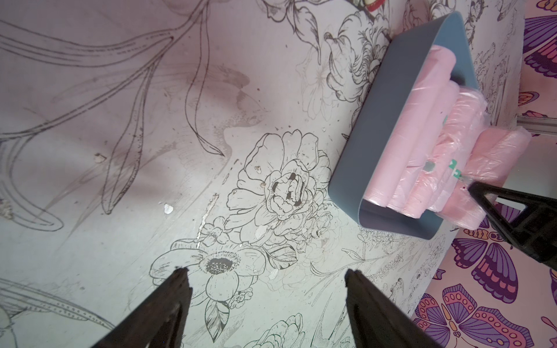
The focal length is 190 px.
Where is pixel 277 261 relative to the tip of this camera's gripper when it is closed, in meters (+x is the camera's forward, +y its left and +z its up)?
(0.100, -0.007, -0.035)

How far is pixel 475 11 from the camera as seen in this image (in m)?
0.253

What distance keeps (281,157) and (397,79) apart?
0.120m

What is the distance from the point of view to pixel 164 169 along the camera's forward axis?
11.7 cm

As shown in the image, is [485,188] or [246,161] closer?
[246,161]

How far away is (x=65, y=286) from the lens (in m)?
0.108

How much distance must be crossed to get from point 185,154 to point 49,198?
64 millimetres

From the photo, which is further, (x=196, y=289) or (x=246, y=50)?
(x=196, y=289)

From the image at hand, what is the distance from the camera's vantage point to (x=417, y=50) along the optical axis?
0.528 feet

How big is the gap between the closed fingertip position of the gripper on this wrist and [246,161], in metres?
0.077

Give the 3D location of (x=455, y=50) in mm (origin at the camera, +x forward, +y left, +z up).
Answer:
(186, -177, 108)

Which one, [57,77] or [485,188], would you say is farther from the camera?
[485,188]

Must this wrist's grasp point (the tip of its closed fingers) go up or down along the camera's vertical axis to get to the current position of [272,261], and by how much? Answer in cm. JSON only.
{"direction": "down", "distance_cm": 3.3}

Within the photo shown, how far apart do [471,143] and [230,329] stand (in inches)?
13.69

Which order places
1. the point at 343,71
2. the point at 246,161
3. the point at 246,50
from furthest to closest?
the point at 343,71
the point at 246,161
the point at 246,50

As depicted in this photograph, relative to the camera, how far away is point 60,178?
0.094 metres

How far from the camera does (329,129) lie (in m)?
0.179

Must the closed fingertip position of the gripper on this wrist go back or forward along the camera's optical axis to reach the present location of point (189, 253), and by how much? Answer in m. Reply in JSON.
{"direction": "forward", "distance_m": 0.047}

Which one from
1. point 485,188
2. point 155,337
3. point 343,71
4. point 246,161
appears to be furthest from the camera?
point 485,188

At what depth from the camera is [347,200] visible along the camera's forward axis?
0.179 metres

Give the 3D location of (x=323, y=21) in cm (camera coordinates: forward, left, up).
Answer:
(14.2, -3.9, 10.2)

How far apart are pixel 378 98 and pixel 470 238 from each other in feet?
2.453

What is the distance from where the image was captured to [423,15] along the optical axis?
0.658 feet

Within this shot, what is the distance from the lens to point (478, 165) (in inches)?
10.01

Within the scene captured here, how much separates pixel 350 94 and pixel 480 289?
2.589 feet

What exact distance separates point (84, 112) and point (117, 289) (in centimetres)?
10.1

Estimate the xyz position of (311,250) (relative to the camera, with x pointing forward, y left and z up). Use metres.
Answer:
(0.221, -0.047, -0.085)
